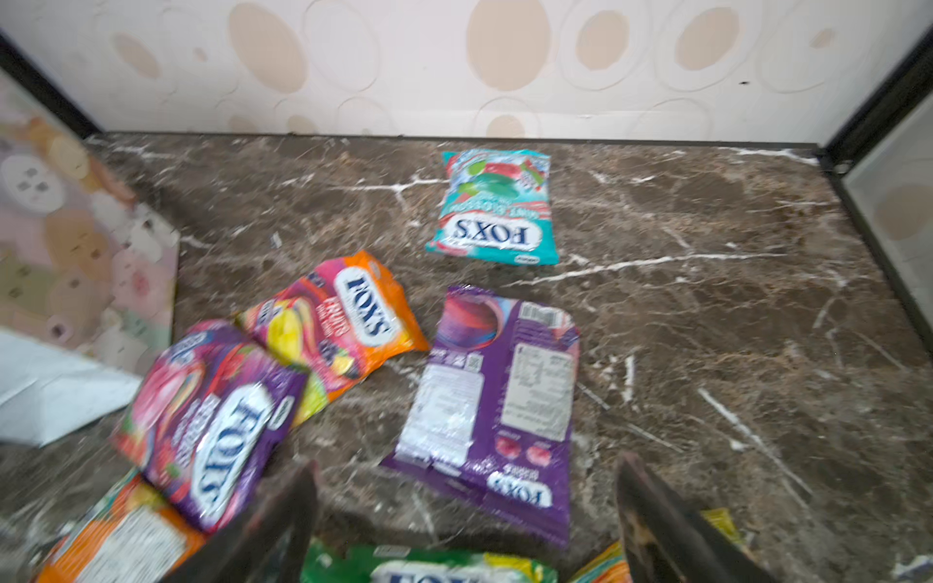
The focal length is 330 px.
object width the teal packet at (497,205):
12 cm
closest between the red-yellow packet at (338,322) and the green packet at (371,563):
the green packet
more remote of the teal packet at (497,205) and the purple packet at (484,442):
the teal packet
